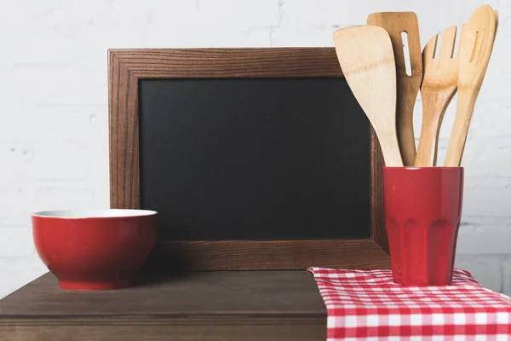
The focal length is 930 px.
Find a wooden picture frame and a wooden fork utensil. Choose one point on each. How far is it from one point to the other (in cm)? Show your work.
Wooden picture frame: pixel (233, 68), depth ≈ 114.2 cm
Wooden fork utensil: pixel (437, 93), depth ≈ 104.1 cm
Gap in the image plane ≈ 23.3 cm
Depth gap = 114.2 - 104.1 = 10.1 cm
Straight-line distance = √(gap in the image plane² + depth gap²) = √(23.3² + 10.1²) = 25.4 cm
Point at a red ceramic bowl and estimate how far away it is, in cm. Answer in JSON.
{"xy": [94, 245], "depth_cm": 99.1}
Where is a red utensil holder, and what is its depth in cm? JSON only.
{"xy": [422, 222], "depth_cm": 100.0}
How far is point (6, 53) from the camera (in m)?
1.312
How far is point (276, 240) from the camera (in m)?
1.132
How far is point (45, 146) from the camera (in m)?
1.316
